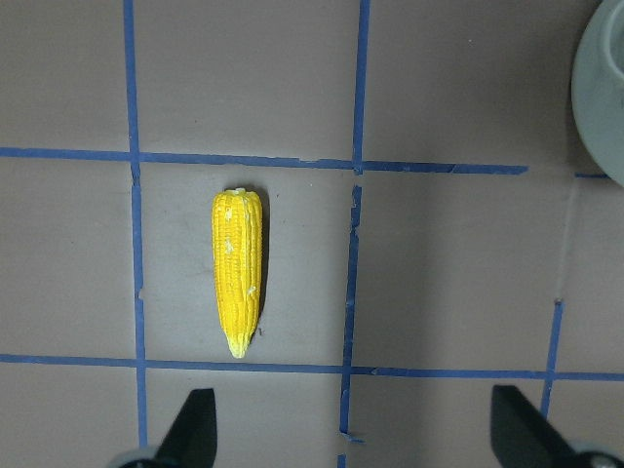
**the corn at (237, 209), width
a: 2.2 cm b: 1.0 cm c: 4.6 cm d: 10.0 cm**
c

